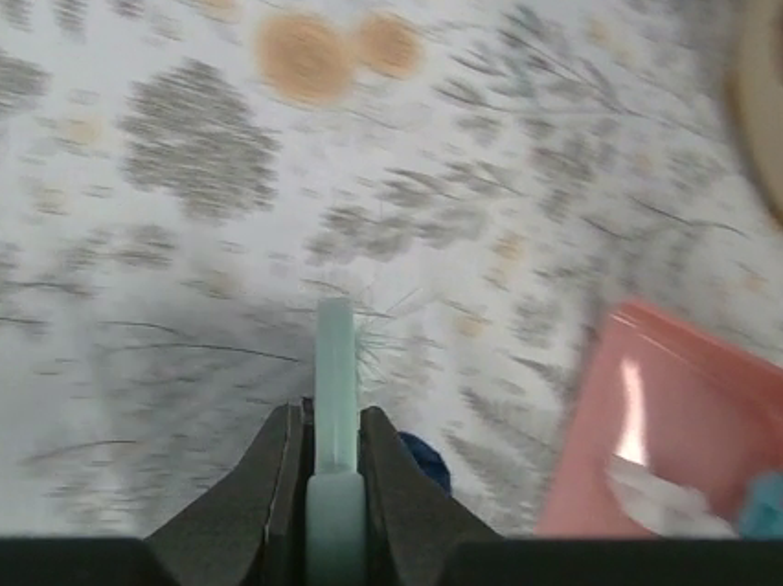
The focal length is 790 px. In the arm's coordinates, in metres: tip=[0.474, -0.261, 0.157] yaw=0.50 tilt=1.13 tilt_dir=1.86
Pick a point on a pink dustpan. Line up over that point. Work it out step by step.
Pink dustpan: pixel (690, 408)
Spot straight below the gripper: (169, 446)
Offset right in the picture: about 0.246 m
Offset up in the picture: about 0.024 m
Picture right, in the arm's axes = (cos(yaw), sin(yaw)) = (cos(0.50), sin(0.50)) = (0.878, 0.479)
Picture up, in the arm's axes = (-sin(yaw), cos(yaw)) = (-0.479, 0.878)
Move = offset right * picture right + offset up * picture up = 0.246 * (0.878, 0.479) + 0.024 * (-0.479, 0.878) = (0.204, 0.139) m
Target = tip + move = (0.474, -0.261) + (0.204, 0.139) = (0.678, -0.122) m
Distance to move = sqrt(0.204^2 + 0.139^2) = 0.247 m
Lined up before the move (within 0.02 m)? 0.247 >= 0.02, so no
